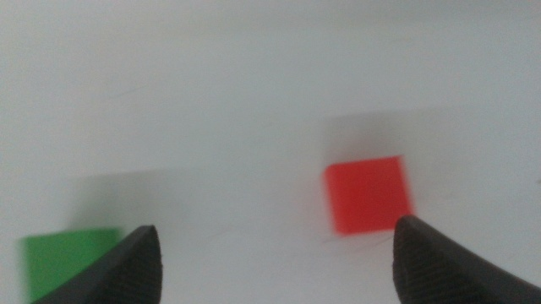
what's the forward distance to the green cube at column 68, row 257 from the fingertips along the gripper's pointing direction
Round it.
Approx. 4 inches.
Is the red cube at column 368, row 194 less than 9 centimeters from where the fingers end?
No.
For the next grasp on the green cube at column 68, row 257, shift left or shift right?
Left!
